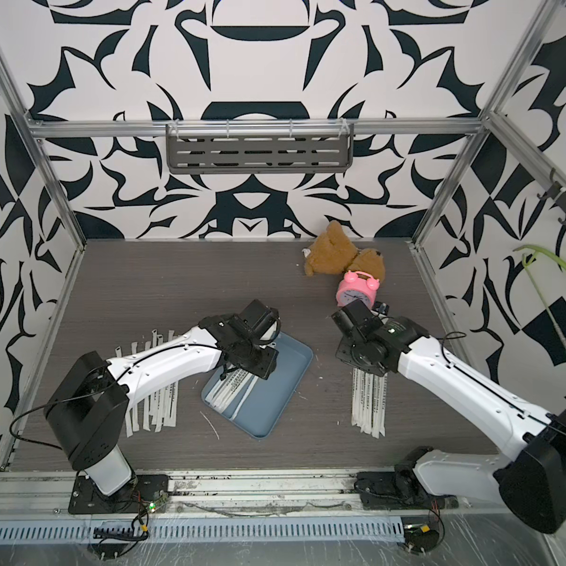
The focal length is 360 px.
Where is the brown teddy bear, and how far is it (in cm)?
(333, 253), 107.6 cm
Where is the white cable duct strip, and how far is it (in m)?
(369, 528), 0.721 m
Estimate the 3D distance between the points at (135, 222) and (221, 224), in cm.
29.6
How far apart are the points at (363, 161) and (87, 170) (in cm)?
81.7
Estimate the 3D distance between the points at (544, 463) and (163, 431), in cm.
69.8
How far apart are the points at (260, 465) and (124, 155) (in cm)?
88.5
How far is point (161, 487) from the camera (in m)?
0.755
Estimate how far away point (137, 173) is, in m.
1.070
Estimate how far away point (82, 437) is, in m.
0.440
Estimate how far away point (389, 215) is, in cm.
120.9
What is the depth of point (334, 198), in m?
1.154
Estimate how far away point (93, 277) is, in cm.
113.5
